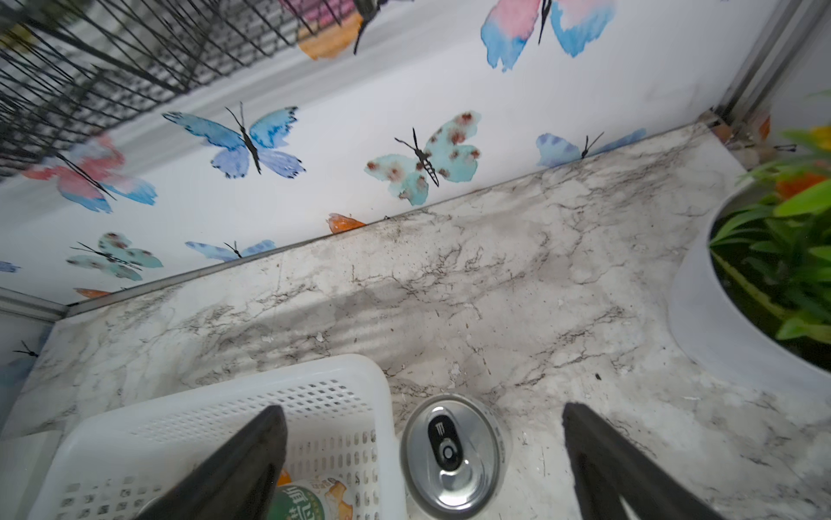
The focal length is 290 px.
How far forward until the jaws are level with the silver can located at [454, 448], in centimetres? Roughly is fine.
3
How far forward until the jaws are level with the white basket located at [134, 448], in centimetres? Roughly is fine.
12
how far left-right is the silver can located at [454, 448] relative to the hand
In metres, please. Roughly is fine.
right: 0.02
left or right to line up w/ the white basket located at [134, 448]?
left
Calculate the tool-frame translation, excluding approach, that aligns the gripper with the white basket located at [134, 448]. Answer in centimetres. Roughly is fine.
left: 30, down: 21
